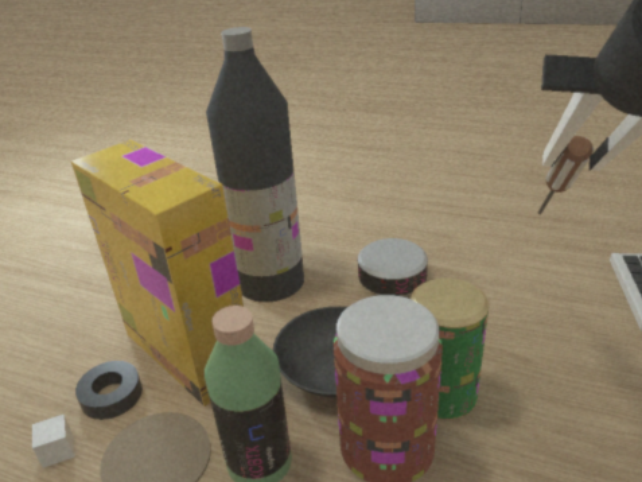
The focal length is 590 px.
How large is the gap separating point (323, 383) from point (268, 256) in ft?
0.543

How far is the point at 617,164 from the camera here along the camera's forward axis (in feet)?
3.143

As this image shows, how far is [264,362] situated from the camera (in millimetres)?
445

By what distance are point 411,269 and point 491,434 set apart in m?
0.218

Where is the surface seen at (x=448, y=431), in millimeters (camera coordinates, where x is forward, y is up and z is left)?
(542, -175, -117)

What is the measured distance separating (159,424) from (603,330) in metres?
0.475

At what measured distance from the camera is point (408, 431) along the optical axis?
0.455m

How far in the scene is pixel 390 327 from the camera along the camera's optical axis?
44.5cm

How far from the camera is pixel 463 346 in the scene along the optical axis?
499 mm

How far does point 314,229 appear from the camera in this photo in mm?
852

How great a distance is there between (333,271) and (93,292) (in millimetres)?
315

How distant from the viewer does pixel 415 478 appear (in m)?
0.492

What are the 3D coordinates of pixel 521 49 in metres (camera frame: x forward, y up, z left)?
(1.512, 0.482, -0.504)

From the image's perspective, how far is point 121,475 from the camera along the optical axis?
1.684 feet

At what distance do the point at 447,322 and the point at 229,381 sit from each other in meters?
0.185

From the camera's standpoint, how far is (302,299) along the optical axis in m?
0.717

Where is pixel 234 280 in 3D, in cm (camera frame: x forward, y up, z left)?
(54.7, -3.7, 8.1)
